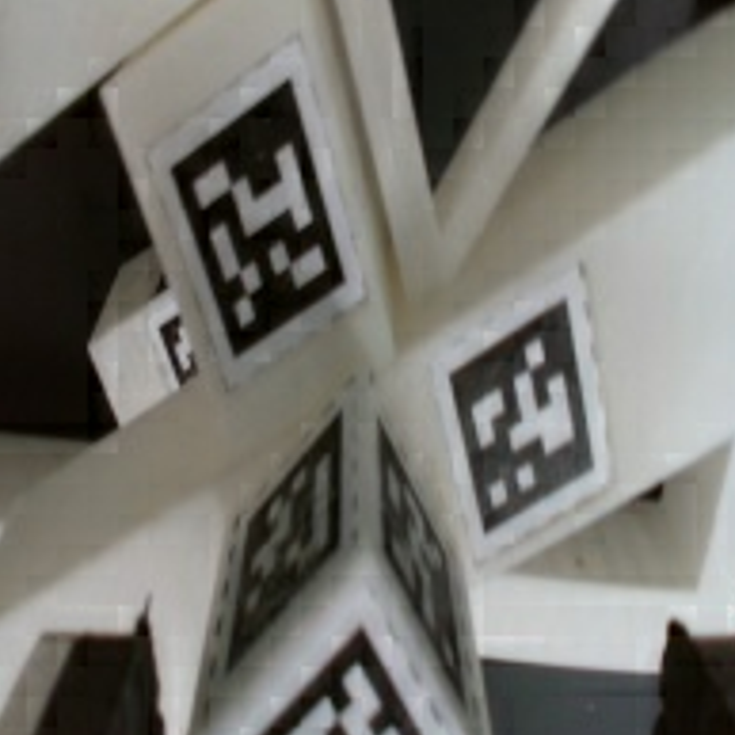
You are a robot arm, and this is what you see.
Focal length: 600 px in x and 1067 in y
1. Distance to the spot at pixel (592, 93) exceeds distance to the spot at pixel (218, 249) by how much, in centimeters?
9.2 cm more distance.
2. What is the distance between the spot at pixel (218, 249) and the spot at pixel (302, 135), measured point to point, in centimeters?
approx 1.7 cm
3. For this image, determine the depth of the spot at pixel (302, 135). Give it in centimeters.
Roughly 9.0 cm.
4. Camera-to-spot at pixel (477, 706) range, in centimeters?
The depth is 8.9 cm.
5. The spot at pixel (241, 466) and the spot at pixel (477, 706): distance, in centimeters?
The distance is about 4.4 cm.
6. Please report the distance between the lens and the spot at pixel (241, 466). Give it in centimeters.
10.3 cm from the camera.
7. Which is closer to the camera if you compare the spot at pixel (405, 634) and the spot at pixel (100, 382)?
The spot at pixel (405, 634) is in front.
